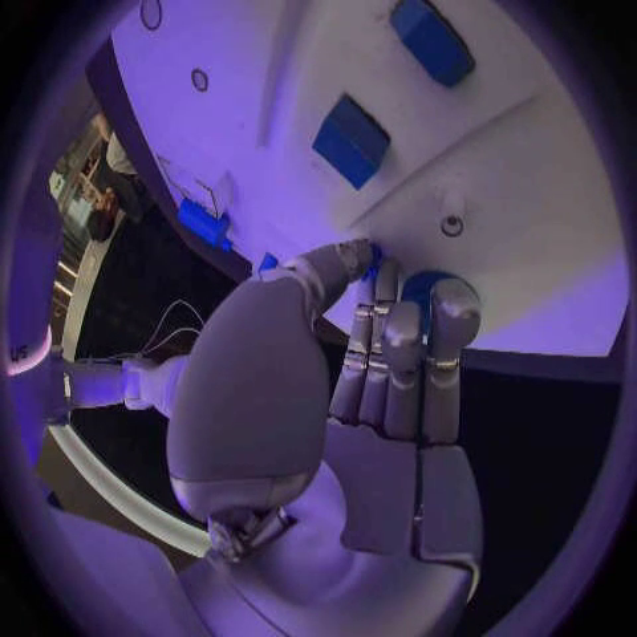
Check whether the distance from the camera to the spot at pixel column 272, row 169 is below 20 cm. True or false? True.
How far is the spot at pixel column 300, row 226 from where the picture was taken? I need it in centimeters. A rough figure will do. 13 cm.
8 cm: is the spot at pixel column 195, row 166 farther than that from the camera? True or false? True.
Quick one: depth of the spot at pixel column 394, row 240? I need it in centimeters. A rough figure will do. 10 cm.
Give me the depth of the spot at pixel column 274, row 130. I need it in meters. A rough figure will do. 0.07 m.
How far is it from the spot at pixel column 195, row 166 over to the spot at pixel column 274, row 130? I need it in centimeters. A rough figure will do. 8 cm.
